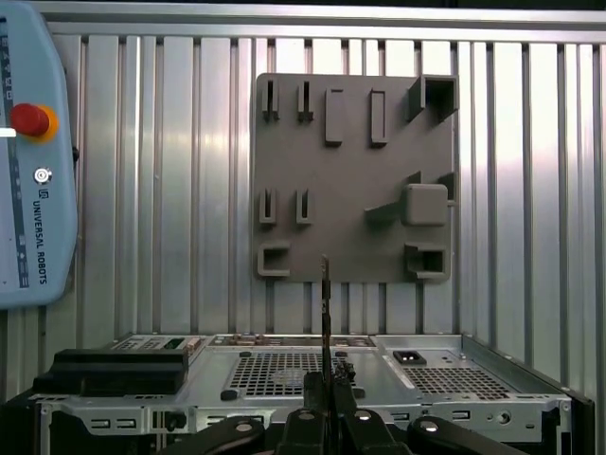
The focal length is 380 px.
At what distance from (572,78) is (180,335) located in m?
0.505

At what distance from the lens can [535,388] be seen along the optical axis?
0.263 m

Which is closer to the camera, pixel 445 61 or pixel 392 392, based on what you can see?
pixel 392 392

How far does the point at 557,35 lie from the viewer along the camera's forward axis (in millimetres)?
406

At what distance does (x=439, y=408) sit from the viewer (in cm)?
22.7

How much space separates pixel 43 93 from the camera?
35.2cm

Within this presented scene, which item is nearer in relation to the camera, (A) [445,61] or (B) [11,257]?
(B) [11,257]

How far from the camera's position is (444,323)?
0.395 metres

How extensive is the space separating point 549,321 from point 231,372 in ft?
1.113

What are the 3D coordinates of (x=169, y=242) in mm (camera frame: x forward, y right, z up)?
(390, -140, -11)

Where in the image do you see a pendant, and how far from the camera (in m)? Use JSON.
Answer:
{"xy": [32, 209], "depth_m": 0.351}

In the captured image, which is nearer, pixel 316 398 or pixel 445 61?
pixel 316 398

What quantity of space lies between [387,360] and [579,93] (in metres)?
0.361

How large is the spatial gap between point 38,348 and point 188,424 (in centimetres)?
26.2

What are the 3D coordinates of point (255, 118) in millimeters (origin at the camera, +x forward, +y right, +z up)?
(393, -50, 119)

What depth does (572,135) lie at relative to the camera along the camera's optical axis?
1.323 feet

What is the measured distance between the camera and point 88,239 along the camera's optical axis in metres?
0.388

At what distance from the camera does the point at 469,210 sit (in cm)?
39.9
